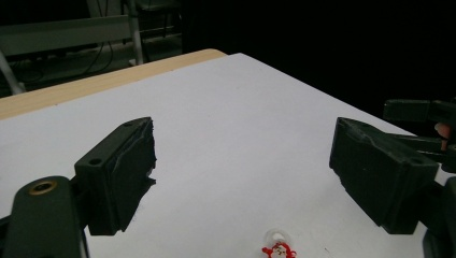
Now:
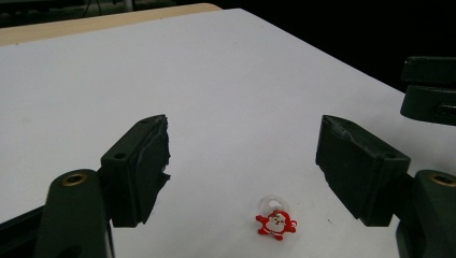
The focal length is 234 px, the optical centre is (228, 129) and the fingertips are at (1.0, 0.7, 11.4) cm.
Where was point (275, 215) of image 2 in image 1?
[277, 247]
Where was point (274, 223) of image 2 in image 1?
[277, 253]
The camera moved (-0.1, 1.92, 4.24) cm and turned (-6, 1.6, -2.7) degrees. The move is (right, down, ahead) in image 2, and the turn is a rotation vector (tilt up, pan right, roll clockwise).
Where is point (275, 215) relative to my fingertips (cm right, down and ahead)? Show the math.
Match in image 1: (277, 247)
Lens distortion: small, but the point shifts too little to triangulate reliably
Depth: about 15.9 cm
Right of the camera = (x - centre x) * depth / focal length = (275 - 228) * 15.9 / 234 = 3.2 cm
Down from the camera = (y - centre y) * depth / focal length = (215 - 129) * 15.9 / 234 = 5.8 cm
Offset = (right, down, depth) - fingertips = (3.2, 5.8, 15.9) - (1.0, 0.7, 11.4) = (2.2, 5.1, 4.5) cm
Between the fingers? no
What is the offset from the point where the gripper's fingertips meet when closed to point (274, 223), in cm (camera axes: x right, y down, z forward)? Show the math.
Match in image 1: (277, 253)
Lens distortion: small, but the point shifts too little to triangulate reliably
Depth: about 16.2 cm
Right of the camera = (x - centre x) * depth / focal length = (274 - 228) * 16.2 / 234 = 3.2 cm
Down from the camera = (y - centre y) * depth / focal length = (223 - 129) * 16.2 / 234 = 6.5 cm
Offset = (right, down, depth) - fingertips = (3.2, 6.5, 16.2) - (1.0, 0.7, 11.4) = (2.2, 5.8, 4.8) cm
Between the fingers? no
